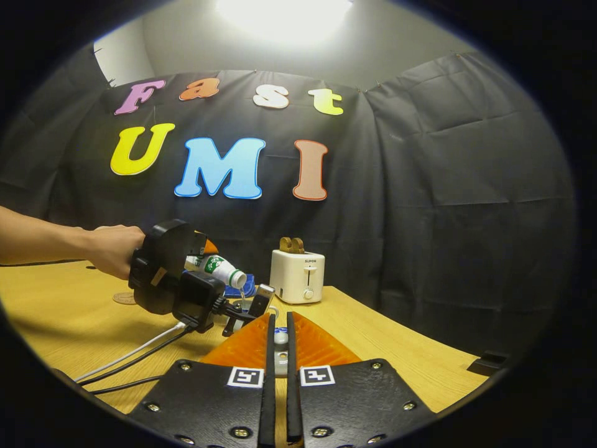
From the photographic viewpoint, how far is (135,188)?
2.033 feet

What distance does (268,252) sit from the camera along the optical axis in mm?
757

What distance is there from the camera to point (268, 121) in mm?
826

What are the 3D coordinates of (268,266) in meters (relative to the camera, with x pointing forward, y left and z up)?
(0.751, 0.116, -0.186)

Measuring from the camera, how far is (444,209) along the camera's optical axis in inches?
20.95

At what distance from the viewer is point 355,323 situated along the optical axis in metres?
0.400

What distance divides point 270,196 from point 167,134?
0.610m

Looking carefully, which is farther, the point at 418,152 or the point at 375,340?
the point at 418,152

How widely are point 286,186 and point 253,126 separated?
37.6cm

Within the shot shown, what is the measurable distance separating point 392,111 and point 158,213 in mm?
1213

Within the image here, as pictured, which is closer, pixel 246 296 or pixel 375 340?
pixel 375 340

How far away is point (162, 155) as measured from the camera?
66.8 centimetres

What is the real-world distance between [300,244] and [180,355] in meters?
0.498

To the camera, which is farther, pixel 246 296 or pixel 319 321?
pixel 246 296

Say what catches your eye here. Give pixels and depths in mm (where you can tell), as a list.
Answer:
- lid [280, 338]
- coaster [125, 298]: 323 mm

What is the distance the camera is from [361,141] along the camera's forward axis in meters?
0.877

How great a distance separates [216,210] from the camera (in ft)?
2.347

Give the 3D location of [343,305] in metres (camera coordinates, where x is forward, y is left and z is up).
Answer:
(0.540, -0.141, -0.274)
